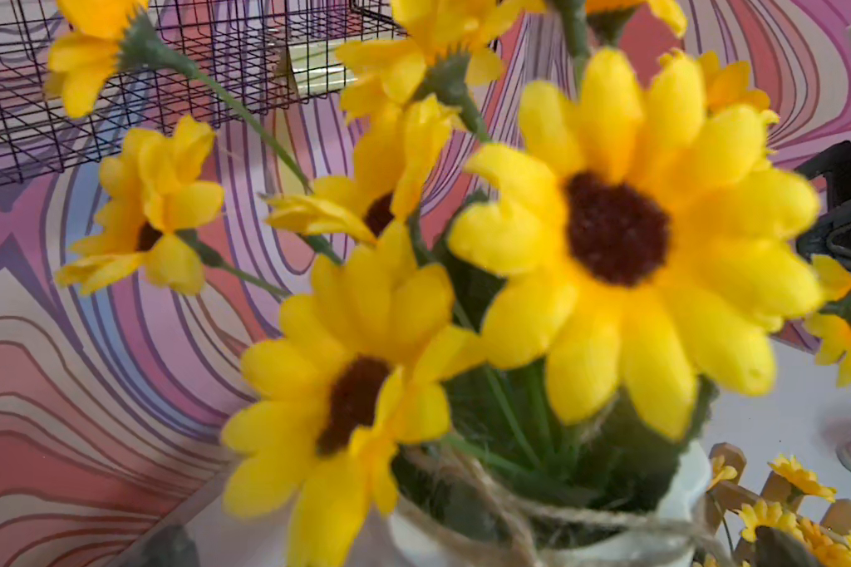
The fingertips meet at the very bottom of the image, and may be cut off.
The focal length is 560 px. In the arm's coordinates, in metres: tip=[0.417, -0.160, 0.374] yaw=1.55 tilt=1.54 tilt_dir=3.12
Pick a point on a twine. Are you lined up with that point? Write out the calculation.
Twine: pixel (525, 557)
Spot straight below the gripper: (464, 565)
Gap right in the picture ≈ 0.010 m
Gap up in the picture ≈ -0.002 m
Picture right, in the arm's axes = (cos(yaw), sin(yaw)) = (cos(1.55), sin(1.55)) = (0.021, 1.000)
Picture up, in the arm's axes = (-sin(yaw), cos(yaw)) = (-1.000, 0.021)
Move = gap right × picture right + gap up × picture up = 0.010 × (0.021, 1.000) + (-0.002) × (-1.000, 0.021) = (0.002, 0.010) m
New position = tip + move = (0.417, -0.160) + (0.002, 0.010) = (0.419, -0.150) m
Distance to move = √(0.002² + 0.010²) = 0.010 m
Lined up (within 0.02 m)? 0.010 < 0.02, so yes
